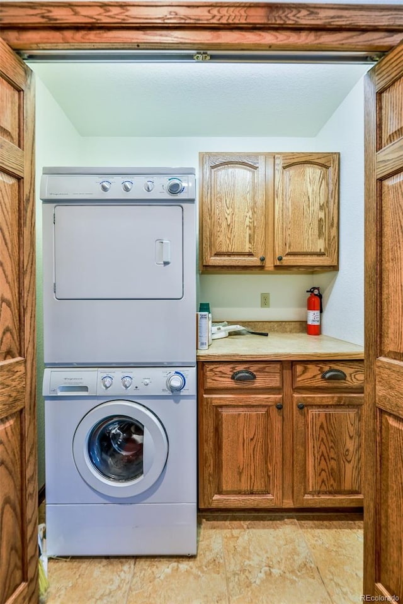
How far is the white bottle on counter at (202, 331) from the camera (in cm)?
165.7
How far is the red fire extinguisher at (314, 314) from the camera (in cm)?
214.8
